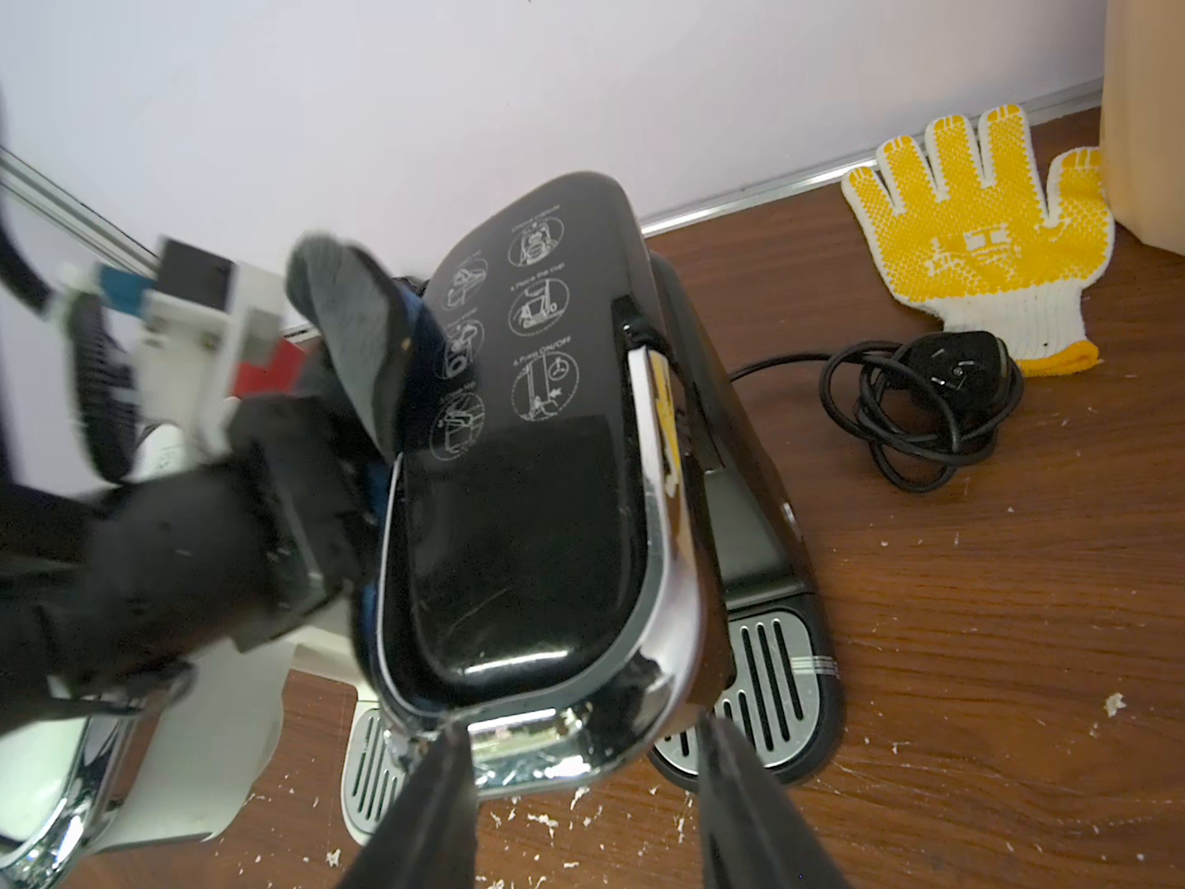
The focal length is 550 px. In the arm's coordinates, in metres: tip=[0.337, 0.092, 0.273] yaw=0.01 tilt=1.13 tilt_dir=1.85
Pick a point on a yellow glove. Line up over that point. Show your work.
Yellow glove: pixel (989, 259)
Spot straight below the gripper: (634, 773)
Gap right in the image ≈ 0.175 m
Gap up in the image ≈ 0.284 m
Image right, in the arm's axes = (cos(yaw), sin(yaw)) = (cos(0.01), sin(0.01)) = (1.000, 0.010)
Image up, in the arm's axes = (-sin(yaw), cos(yaw)) = (-0.010, 1.000)
Move = gap right · image right + gap up · image up = 0.175 · (1.000, 0.010) + 0.284 · (-0.010, 1.000) = (0.172, 0.286) m
Goal = tip + move = (0.337, 0.092) + (0.172, 0.286) = (0.509, 0.378) m
Length of the move = √(0.172² + 0.286²) = 0.334 m
Lined up to begin with (within 0.02 m)? 0.334 ≥ 0.02, so no
